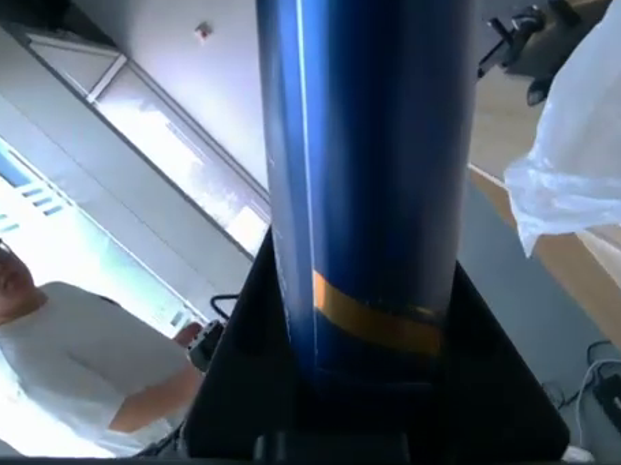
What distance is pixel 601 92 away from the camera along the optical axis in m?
0.407

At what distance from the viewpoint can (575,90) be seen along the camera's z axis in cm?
41.8

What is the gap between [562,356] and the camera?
1512 millimetres

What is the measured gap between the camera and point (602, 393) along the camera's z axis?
1259 millimetres

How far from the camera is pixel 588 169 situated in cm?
38.9

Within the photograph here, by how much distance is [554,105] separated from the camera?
0.421 metres

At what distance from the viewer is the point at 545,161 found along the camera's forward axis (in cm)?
40.0
